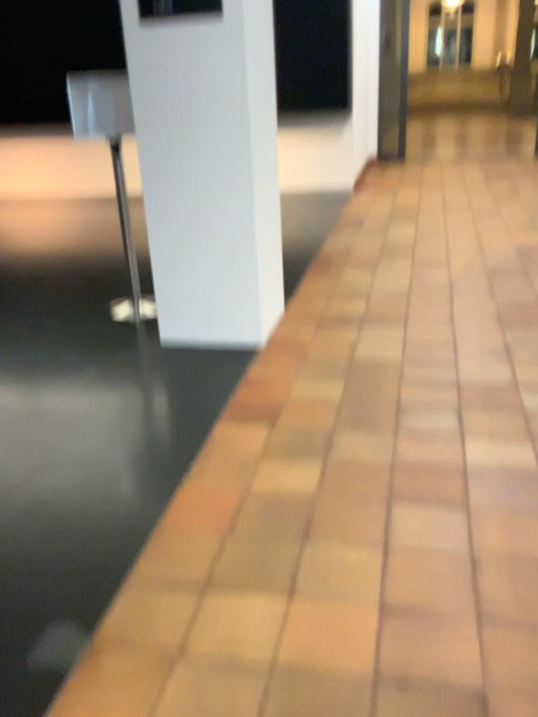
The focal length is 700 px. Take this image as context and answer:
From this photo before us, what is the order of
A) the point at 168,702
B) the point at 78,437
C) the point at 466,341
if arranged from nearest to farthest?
the point at 168,702, the point at 78,437, the point at 466,341

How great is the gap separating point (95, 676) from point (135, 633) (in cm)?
16

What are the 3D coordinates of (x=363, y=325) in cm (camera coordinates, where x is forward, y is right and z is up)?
(424, 57, 20)

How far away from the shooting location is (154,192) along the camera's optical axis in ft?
11.6

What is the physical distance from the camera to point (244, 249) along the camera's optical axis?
3.53m

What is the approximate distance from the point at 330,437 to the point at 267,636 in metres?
1.17

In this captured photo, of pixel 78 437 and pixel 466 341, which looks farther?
pixel 466 341

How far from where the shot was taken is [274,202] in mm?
4092

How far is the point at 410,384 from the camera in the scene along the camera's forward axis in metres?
3.40

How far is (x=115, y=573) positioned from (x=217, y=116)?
2.16 m

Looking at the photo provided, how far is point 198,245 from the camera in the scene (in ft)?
11.7

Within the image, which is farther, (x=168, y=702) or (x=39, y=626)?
(x=39, y=626)

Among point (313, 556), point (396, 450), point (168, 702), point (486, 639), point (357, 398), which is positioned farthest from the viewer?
point (357, 398)

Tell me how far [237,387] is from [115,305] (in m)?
1.63

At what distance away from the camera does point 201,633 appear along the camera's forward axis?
6.23ft

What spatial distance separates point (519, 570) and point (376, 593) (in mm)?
436

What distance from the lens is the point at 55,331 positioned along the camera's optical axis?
14.8ft

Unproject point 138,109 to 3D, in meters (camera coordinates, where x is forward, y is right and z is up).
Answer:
(3.36, -0.62, 1.19)

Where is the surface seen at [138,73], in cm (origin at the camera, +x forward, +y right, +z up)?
(332, -61, 134)

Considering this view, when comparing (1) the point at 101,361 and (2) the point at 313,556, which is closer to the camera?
(2) the point at 313,556

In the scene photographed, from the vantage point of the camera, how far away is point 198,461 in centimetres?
283

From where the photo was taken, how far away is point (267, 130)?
3.80 metres

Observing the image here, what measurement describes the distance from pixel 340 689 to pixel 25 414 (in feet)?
7.22
